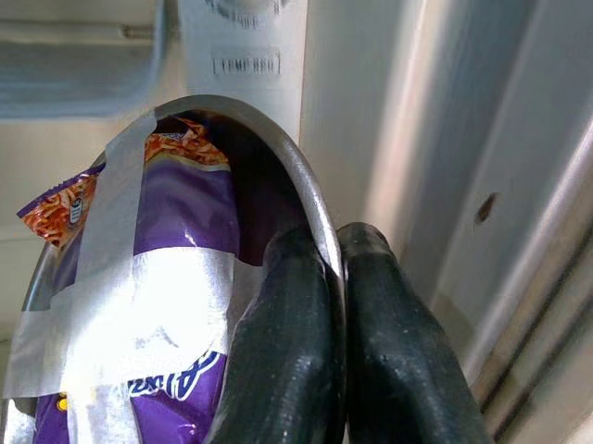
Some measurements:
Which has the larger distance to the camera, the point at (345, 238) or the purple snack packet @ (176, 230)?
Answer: purple snack packet @ (176, 230)
